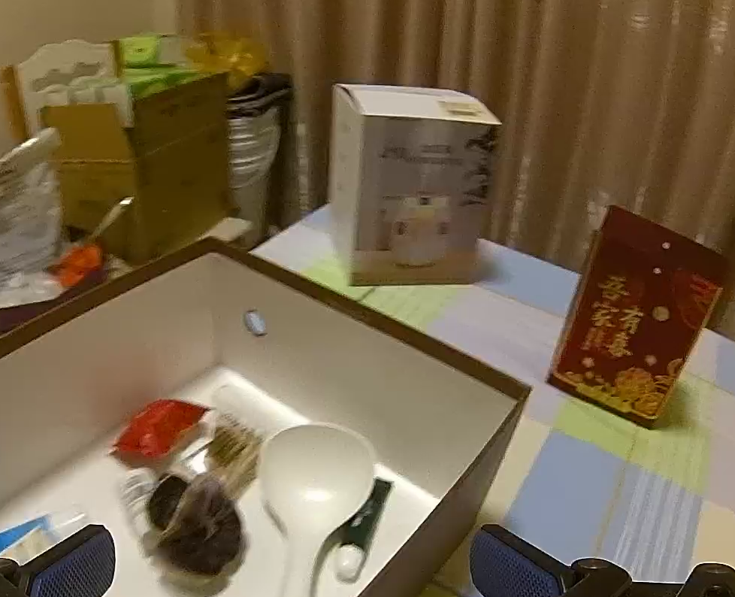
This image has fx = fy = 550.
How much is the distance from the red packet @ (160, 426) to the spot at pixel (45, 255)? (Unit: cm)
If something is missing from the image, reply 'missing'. Around 86 cm
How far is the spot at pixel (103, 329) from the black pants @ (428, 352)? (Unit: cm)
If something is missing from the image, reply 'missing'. missing
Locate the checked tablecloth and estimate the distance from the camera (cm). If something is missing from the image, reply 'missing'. (701, 513), 37 cm
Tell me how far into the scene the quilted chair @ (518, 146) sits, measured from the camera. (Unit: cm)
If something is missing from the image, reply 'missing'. missing
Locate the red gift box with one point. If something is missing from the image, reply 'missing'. (638, 318)
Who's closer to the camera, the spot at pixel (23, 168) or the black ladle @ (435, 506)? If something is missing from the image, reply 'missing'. missing
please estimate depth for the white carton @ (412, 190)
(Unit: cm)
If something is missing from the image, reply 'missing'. Around 54 cm
